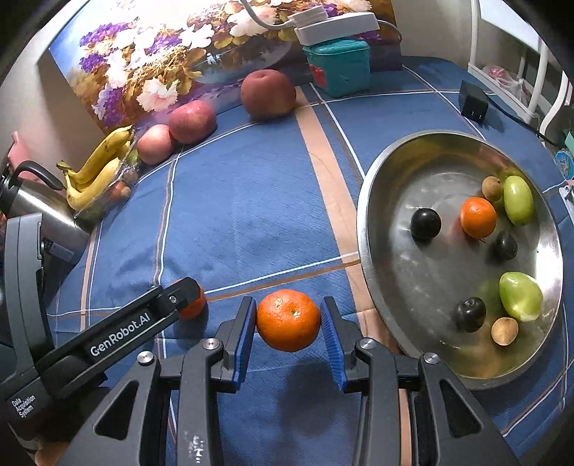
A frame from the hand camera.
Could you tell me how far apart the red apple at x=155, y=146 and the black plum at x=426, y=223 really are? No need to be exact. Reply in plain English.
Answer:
~383mm
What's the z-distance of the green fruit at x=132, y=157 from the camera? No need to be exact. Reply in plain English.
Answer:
Depth: 301mm.
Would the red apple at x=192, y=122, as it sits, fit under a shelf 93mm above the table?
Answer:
yep
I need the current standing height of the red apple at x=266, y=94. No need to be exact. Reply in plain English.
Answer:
Its top is 63mm up.
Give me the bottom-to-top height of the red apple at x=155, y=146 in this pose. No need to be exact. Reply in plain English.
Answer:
I'd say 54mm.
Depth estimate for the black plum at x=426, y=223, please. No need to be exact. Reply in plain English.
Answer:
Around 147mm.
